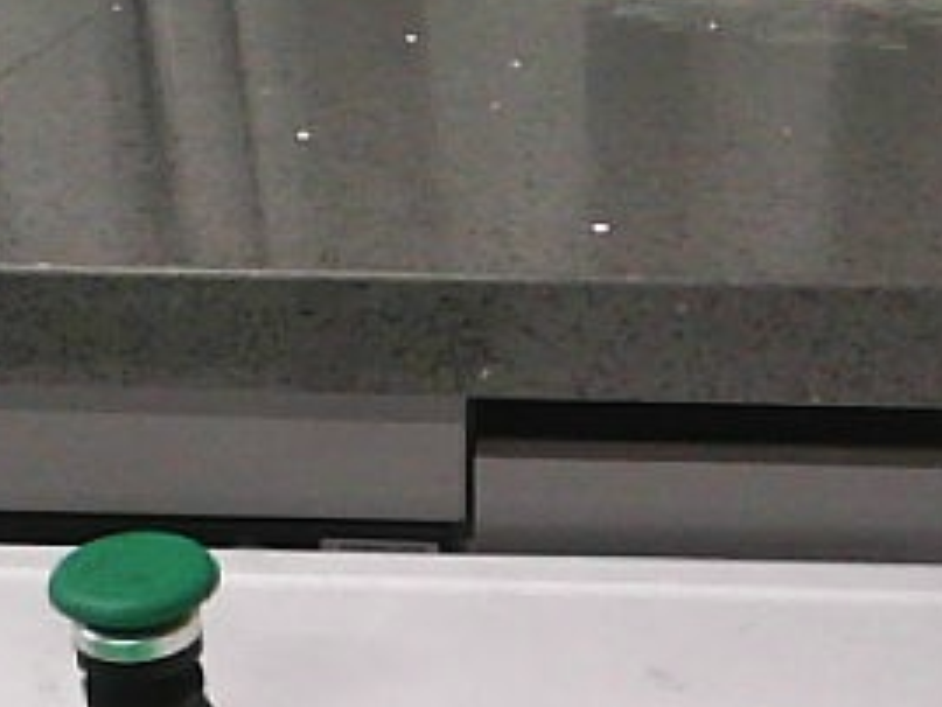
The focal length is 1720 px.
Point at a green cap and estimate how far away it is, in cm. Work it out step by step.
Pixel: (134, 582)
Edges: (50, 582), (215, 582)
Apparent span = 215 − 50 = 165 px
Real span ≈ 3.7 cm
Depth = focal length × real span / apparent span = 1720 × 3.7 / 165 = 38.6 cm
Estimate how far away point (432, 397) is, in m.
0.529
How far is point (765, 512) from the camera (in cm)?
55.3
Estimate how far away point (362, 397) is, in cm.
53.4
